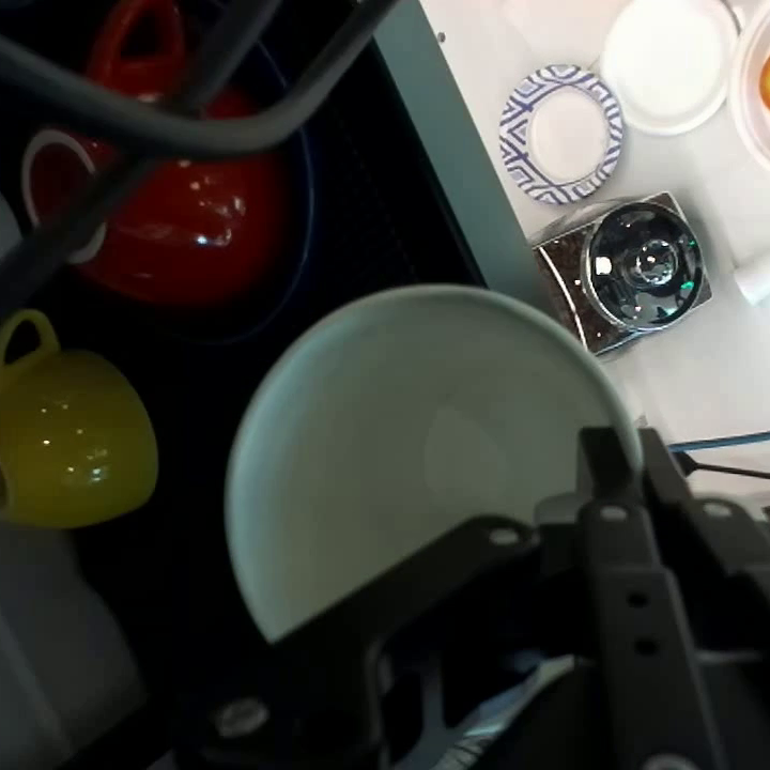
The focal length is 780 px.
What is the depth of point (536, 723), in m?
0.09
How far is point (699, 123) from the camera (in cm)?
86.0
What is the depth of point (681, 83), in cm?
85.3
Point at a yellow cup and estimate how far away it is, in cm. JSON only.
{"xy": [63, 439], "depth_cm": 38.1}
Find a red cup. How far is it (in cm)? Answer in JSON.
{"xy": [190, 214], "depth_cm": 28.1}
